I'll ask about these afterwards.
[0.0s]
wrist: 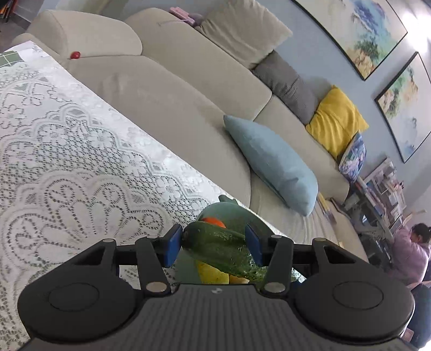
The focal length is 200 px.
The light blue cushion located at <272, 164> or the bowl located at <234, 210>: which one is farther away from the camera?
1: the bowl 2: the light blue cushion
2
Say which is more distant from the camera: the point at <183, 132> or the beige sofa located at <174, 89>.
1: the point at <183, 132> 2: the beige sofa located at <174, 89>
2
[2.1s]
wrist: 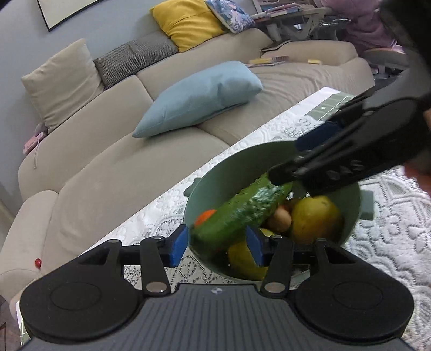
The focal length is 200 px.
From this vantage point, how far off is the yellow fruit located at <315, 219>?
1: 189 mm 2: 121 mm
1
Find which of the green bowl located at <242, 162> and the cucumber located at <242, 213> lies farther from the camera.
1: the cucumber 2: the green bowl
2
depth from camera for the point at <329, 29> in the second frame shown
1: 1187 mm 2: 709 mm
1
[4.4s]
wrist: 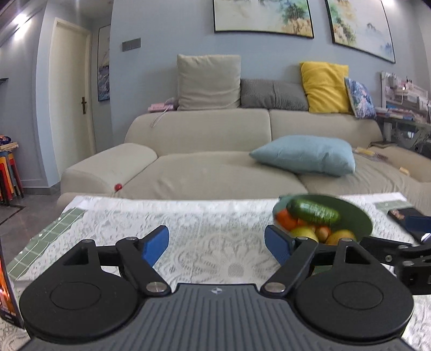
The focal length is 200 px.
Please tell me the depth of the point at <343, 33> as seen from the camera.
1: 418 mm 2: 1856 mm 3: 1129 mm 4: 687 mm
3
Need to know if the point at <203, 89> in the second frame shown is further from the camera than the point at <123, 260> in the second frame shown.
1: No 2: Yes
2
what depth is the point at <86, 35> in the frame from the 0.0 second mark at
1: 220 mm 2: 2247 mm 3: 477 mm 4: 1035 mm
3
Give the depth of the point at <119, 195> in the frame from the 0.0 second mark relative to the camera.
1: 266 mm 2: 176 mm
1
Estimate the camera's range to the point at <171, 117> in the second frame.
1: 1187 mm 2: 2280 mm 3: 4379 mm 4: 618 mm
4
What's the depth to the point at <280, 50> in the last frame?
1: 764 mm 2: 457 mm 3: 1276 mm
3
